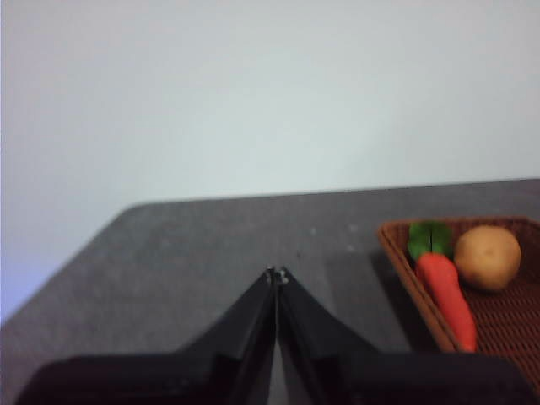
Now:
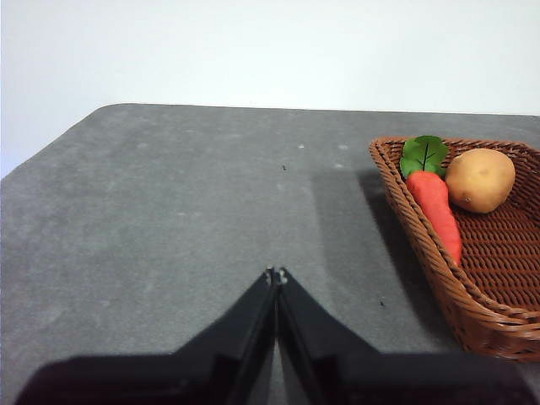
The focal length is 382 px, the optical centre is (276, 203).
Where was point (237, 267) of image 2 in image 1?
hidden
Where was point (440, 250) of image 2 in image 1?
[452, 341]
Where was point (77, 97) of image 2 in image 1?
[104, 201]
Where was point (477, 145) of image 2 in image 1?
[479, 222]
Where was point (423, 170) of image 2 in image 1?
[431, 252]
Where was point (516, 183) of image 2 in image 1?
[525, 257]
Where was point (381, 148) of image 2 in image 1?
[388, 234]
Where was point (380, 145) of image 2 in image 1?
[387, 232]
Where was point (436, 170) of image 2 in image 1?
[444, 250]
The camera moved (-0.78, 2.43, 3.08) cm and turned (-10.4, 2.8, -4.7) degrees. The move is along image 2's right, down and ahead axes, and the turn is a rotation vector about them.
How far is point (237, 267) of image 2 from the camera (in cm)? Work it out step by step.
In image 1: hidden, so can't triangulate
Estimated depth ≈ 33.6 cm
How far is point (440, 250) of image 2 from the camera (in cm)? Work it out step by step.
In image 1: (452, 341)
Lens distortion: small
Without the rotation = (452, 341) rotated by (10.4, -2.8, 4.7) degrees = (414, 277)
Shift in y = 277 - 250 = 27 px
Pixels from centre = 277 - 203 = 74 px
Depth = (focal length · move down - pixels from centre · move ahead) / shift = (382 · 2.43 - 74 · 3.08) / 27 = (928.26 - 227.92) / 27 = 700.34 / 27 = 25.9 cm
